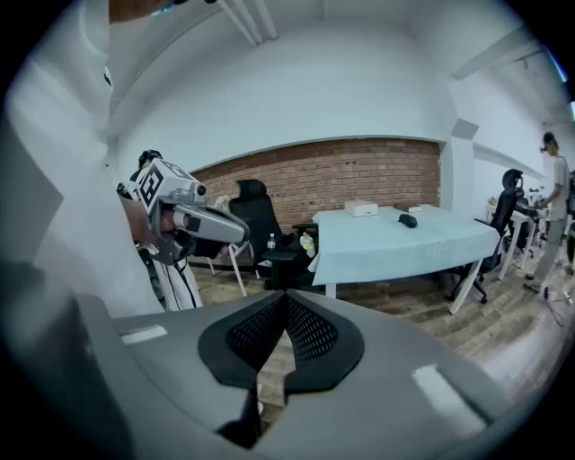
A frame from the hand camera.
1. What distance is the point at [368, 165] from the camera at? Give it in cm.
~113.1 centimeters.
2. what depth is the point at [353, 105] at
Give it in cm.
~88.8 centimeters.
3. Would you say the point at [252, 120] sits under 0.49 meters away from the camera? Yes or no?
No.
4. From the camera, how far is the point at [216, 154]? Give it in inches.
~50.5 inches.
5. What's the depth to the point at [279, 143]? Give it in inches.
~44.7 inches.
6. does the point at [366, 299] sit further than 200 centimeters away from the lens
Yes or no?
No.
